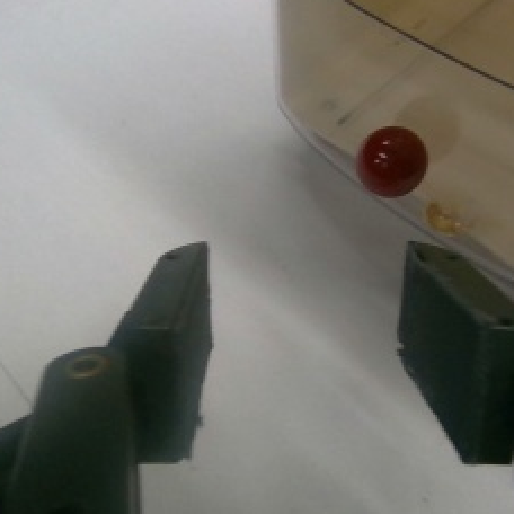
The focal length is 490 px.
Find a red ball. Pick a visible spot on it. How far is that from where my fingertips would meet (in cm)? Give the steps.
Where the fingertips would meet: pixel (301, 282), depth ≈ 11.2 cm
Red ball: pixel (391, 158), depth ≈ 11.5 cm
Ahead = object depth - fingertip depth = 11.5 - 11.2 = 0.3 cm
Right of the fingertips ≈ 2.1 cm
Down from the fingertips ≈ -2.9 cm
Straight-line distance = √(ahead² + right² + down²) = √(0.3² + 2.1² + (-2.9)²) = 3.6 cm
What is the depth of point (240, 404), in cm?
14.6
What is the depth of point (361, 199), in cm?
18.0
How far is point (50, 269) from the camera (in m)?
0.17
